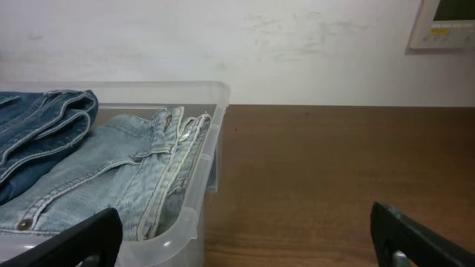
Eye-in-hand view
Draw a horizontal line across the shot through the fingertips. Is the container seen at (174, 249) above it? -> No
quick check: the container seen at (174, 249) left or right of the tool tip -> Left!
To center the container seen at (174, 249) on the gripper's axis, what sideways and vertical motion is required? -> Left 3.2 cm, down 3.6 cm
